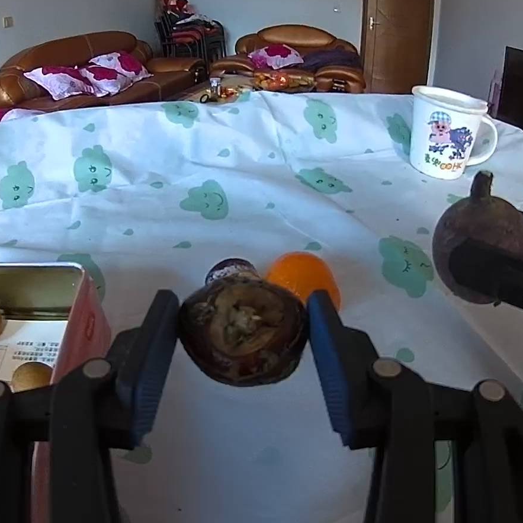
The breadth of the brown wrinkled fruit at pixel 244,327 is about 41 mm.
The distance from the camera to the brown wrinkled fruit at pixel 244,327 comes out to 103 mm.
